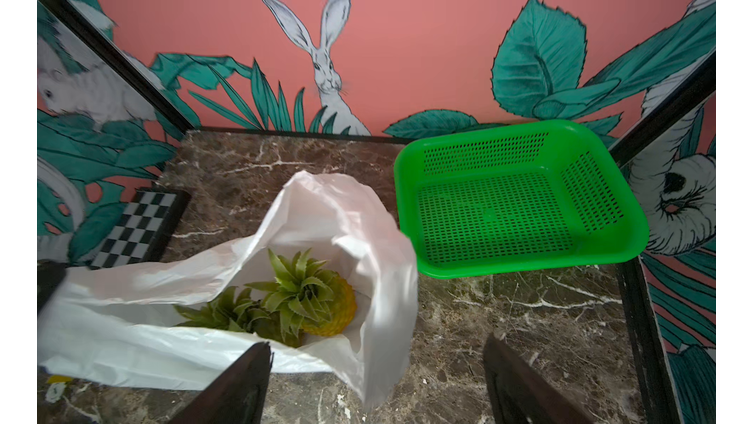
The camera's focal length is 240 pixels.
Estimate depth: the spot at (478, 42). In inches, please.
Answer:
17.0in or so.
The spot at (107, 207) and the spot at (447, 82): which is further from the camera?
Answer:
It would be the spot at (107, 207).
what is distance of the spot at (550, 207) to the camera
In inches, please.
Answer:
Around 19.3in.
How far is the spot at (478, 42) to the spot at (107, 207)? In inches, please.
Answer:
I'd say 36.9in.
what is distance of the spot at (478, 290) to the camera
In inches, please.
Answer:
I'd estimate 17.8in.
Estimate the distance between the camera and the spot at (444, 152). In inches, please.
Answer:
About 19.9in.
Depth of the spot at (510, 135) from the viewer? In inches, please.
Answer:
Its depth is about 18.8in.
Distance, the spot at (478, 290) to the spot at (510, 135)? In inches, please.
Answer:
Approximately 11.6in.
